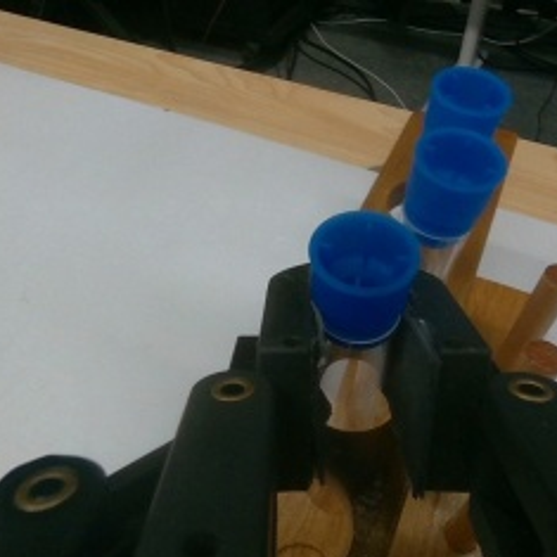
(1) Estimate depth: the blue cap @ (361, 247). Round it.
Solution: 3 inches
